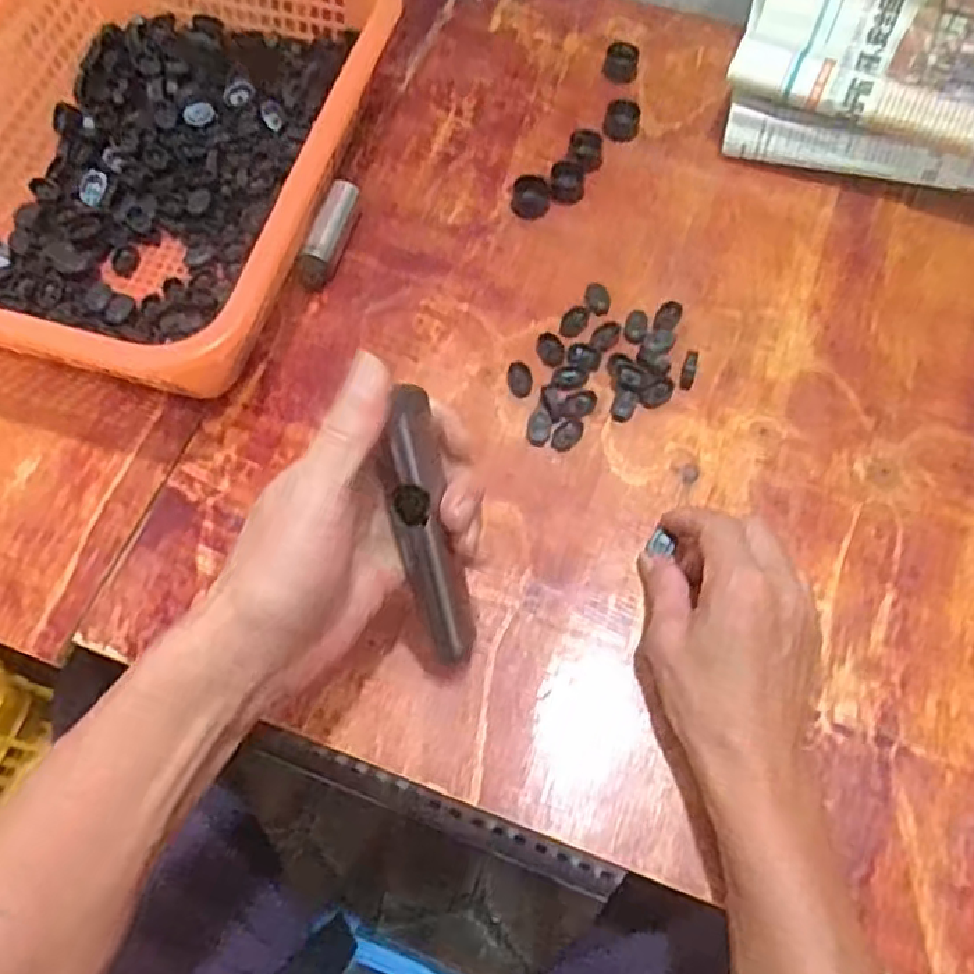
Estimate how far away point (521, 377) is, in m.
0.523
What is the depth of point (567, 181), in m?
0.575
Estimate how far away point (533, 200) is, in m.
0.568
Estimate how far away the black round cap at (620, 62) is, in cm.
62.3
